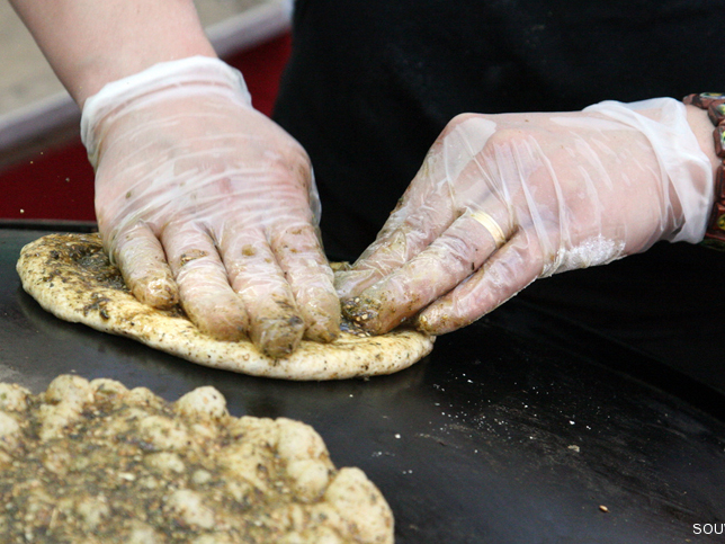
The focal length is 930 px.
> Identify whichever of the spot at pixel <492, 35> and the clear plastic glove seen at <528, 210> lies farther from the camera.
I'd go with the spot at pixel <492, 35>.
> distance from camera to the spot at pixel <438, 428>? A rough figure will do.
Estimated at 372mm.
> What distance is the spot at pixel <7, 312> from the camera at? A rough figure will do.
It's roughly 403mm from the lens.
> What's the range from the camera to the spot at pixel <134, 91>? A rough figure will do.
Depth: 487mm.
